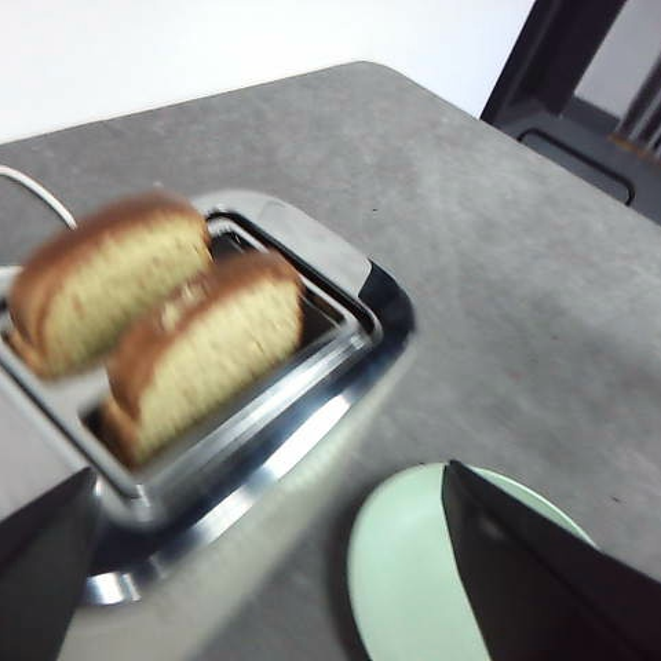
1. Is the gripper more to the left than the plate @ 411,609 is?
Yes
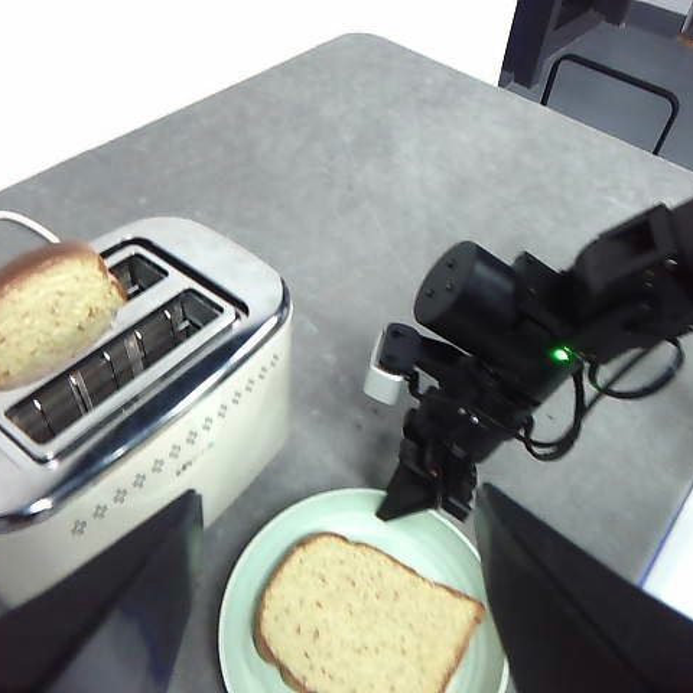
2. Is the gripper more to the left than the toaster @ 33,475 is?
No
